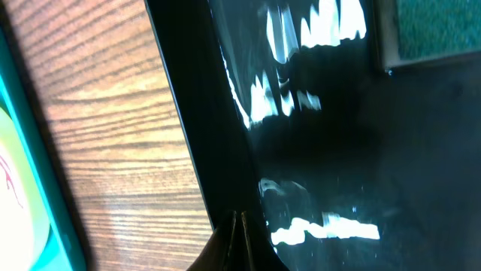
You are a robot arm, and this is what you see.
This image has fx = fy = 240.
<question>How far should the hand move laterally to line up with the teal tray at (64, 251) in cm?</question>
<answer>left 12.4 centimeters</answer>
<question>Determine if the end effector, advanced 8 centimeters along its pointing direction, would still be short of the teal tray. Answer yes or no.</question>
<answer>no</answer>
<question>What vertical offset, in the gripper frame, lies between the teal tray and the gripper's approach axis in cm?</question>
<answer>down 7.6 centimeters</answer>
